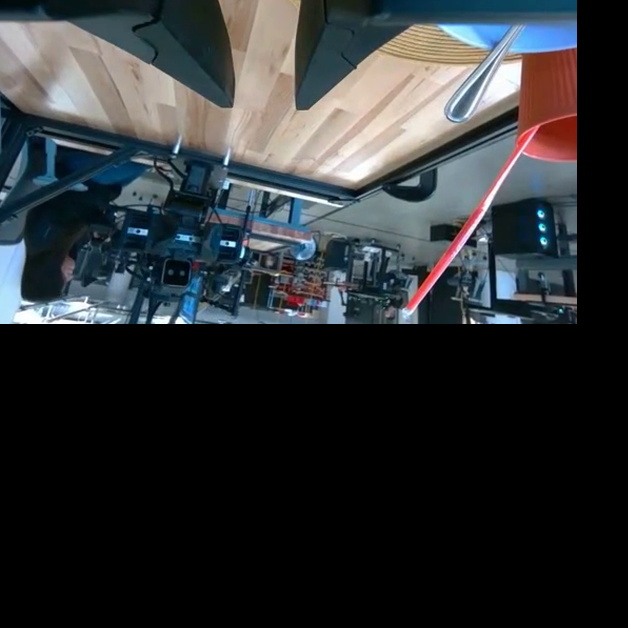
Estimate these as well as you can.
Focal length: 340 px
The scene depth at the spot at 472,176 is 10.0 ft.
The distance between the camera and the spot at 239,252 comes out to 1.9 ft.
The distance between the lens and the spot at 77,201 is 5.9 ft.
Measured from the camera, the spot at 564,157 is 0.9 ft away.
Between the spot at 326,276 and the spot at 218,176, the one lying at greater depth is the spot at 326,276.
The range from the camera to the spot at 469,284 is 14.1 ft.
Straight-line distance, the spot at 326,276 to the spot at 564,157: 15.7 ft.
